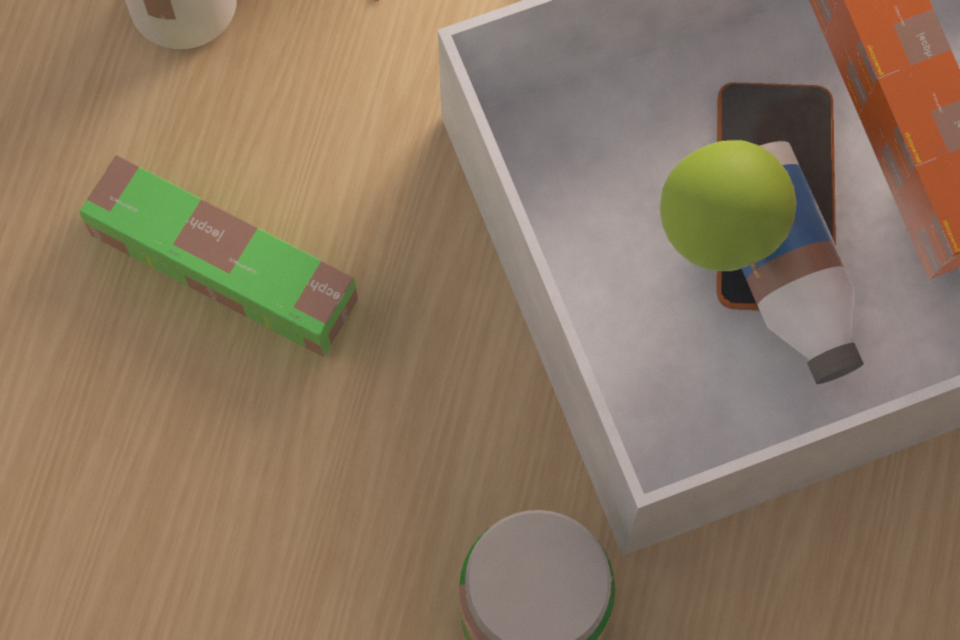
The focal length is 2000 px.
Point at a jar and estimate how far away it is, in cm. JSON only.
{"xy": [536, 581], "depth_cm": 106.4}
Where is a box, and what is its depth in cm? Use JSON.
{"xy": [220, 255], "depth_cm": 118.2}
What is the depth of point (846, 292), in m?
1.157
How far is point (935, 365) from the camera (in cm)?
120.0
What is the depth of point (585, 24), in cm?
119.5
